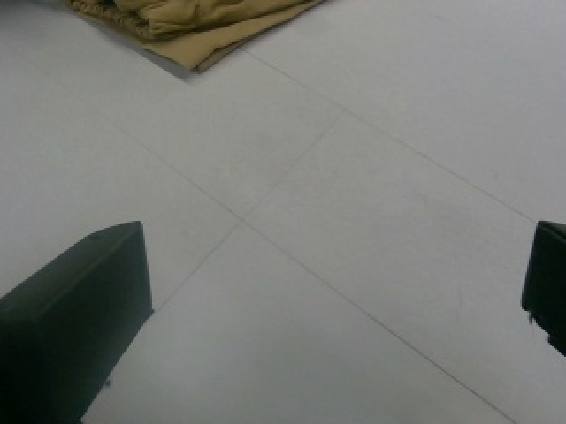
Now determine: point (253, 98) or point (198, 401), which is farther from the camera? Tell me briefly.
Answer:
Of point (253, 98) and point (198, 401), the one with the larger depth is point (253, 98).
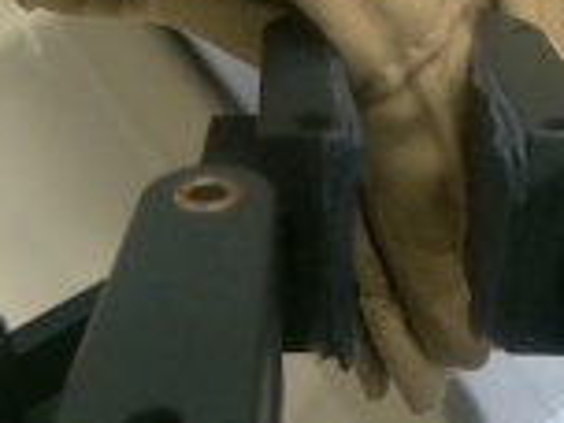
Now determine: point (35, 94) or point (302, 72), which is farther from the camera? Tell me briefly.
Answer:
Of point (35, 94) and point (302, 72), the one with the larger depth is point (35, 94).
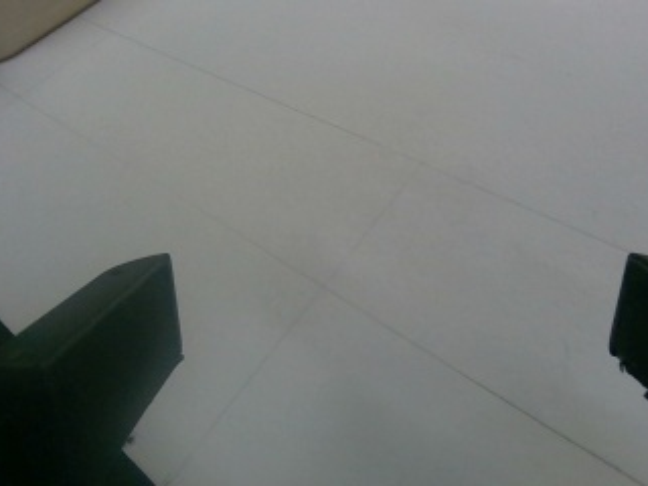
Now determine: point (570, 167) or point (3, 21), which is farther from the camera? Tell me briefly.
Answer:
Of point (570, 167) and point (3, 21), the one with the larger depth is point (3, 21).
